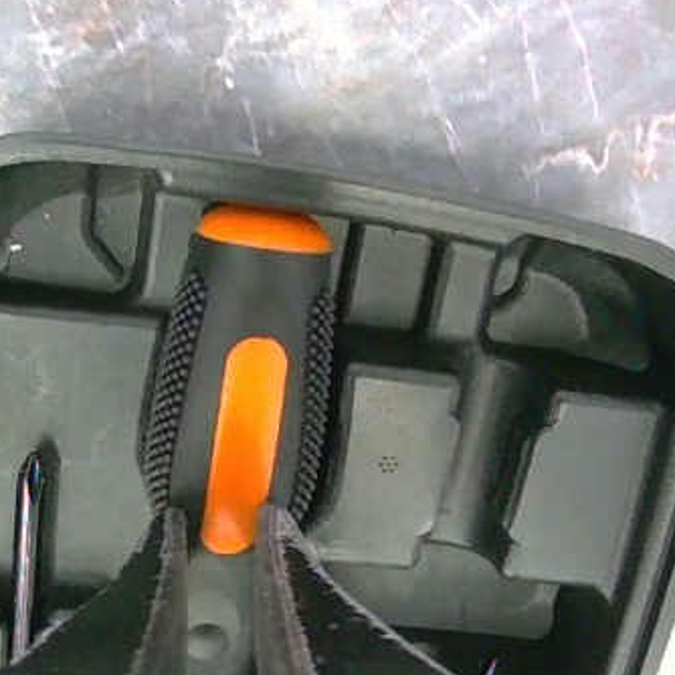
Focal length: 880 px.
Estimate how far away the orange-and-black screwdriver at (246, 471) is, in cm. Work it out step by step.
True span ~ 3.0 cm
Endpoints: (146, 457), (316, 481)
Span in the image = sqrt((316 - 146)**2 + (481 - 457)**2) = 172 px
Distance from the camera = focal length * true span / span in the image = 880 * 3.0 / 172 = 15.3 cm
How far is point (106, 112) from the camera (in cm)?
15.4
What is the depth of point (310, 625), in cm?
9.4
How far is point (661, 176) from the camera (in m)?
0.162
